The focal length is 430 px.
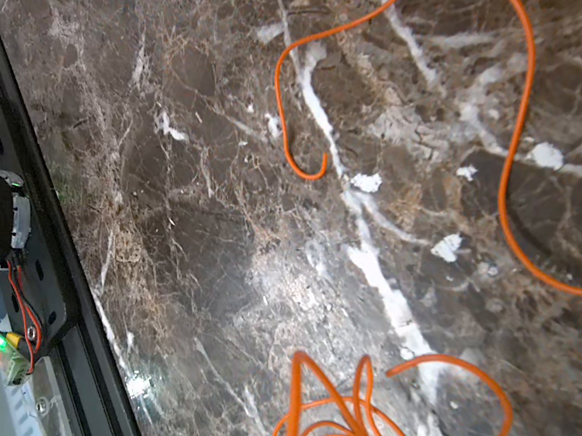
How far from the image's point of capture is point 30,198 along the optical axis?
288 millimetres

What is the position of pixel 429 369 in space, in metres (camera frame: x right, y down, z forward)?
(0.050, 0.052, 0.158)

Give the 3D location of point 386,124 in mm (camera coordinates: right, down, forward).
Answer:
(36, -33, 177)

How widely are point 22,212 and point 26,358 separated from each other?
95mm

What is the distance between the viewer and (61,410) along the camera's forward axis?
260 millimetres

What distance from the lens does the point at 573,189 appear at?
145mm

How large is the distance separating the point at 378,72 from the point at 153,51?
0.461ft

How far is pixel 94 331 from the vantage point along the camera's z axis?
0.254m

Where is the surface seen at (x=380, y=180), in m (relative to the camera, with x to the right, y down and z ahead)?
(0.034, -0.013, 0.175)

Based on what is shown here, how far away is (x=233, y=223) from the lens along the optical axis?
209mm

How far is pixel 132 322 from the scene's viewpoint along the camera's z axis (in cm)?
23.9

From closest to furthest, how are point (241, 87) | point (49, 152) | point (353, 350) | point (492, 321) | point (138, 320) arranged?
1. point (492, 321)
2. point (353, 350)
3. point (241, 87)
4. point (138, 320)
5. point (49, 152)

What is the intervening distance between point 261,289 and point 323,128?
73 millimetres

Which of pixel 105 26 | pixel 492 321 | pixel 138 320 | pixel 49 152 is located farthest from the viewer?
pixel 49 152

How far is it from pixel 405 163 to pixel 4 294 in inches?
11.74

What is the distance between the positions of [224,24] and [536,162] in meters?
0.155

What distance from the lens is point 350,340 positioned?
0.173 metres

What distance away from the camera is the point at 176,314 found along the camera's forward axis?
0.730 ft

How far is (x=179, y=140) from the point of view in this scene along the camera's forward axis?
0.234 meters

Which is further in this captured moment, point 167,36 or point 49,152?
point 49,152

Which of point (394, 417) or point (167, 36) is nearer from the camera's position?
point (394, 417)

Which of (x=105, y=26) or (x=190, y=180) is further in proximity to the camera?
(x=105, y=26)

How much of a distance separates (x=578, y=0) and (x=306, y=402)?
0.531ft
